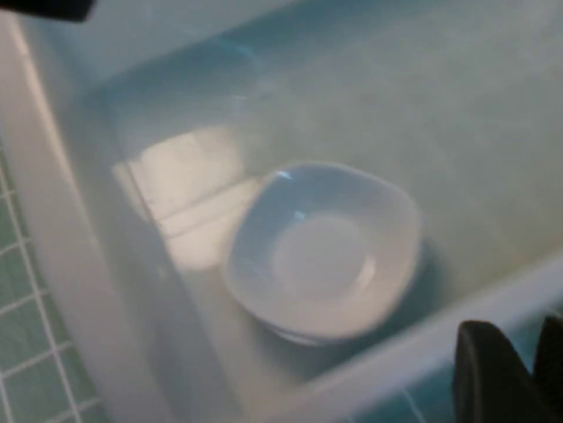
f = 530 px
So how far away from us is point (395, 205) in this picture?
39.0 cm
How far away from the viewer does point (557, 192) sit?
38.4 cm
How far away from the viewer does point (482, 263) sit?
36.7 cm
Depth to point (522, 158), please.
39.9 cm
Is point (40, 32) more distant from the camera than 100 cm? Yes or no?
no
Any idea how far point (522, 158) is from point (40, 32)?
36.7 cm
